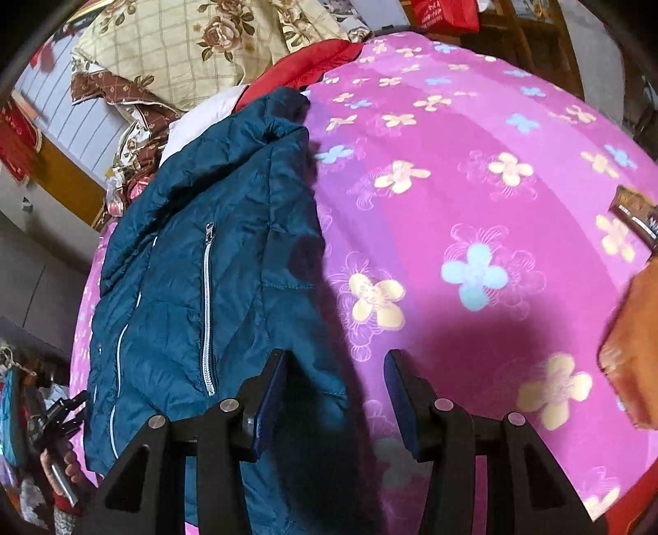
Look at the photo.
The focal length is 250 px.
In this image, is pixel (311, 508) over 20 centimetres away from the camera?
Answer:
No.
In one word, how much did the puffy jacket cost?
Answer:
Unknown
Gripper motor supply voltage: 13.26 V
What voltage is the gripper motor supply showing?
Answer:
13.26 V
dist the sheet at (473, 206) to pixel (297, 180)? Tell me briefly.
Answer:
The straight-line distance between the sheet at (473, 206) and pixel (297, 180) is 14.5 centimetres.
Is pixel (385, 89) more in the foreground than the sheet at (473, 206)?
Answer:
No.
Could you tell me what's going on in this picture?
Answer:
A puffy zip-up jacket lies on a bed with a flowery sheet, with black gripper jaws in the foreground and folded bedding near the far end.
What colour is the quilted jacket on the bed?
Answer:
The jacket is dark teal blue.
